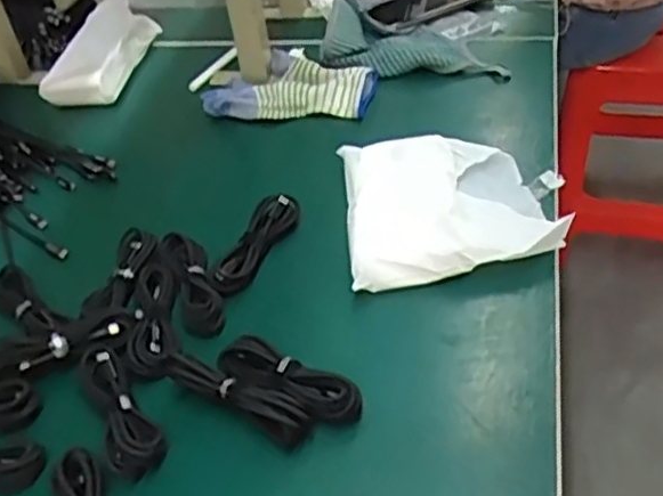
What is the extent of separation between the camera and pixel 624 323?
1547 millimetres

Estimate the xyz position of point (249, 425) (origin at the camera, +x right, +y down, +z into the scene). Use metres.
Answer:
(-0.056, 0.121, 0.496)

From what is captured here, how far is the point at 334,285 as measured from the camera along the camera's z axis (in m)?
0.581

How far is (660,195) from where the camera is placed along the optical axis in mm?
1954

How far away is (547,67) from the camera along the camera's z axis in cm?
79.4

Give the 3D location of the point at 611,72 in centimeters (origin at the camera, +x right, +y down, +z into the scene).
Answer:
(51.3, -32.3, 134.1)

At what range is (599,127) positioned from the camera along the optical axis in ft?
5.857

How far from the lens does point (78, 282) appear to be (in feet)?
2.079

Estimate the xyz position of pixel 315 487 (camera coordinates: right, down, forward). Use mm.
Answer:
(-10, 155, 475)

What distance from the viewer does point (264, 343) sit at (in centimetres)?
53.3

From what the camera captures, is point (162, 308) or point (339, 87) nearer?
point (162, 308)

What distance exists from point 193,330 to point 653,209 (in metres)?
1.208

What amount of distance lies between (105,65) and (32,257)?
0.292 m

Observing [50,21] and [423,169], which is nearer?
[423,169]

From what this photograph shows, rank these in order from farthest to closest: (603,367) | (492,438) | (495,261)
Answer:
(603,367), (495,261), (492,438)

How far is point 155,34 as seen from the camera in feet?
3.074

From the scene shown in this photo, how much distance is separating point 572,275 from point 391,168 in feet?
3.309

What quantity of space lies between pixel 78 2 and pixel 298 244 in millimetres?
607

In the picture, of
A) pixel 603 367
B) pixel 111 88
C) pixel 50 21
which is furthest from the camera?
pixel 603 367

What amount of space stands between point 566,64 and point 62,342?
1.120m

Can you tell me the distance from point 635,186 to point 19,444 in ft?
5.846

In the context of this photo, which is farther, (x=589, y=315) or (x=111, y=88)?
(x=589, y=315)

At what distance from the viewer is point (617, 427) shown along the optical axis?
1317 mm
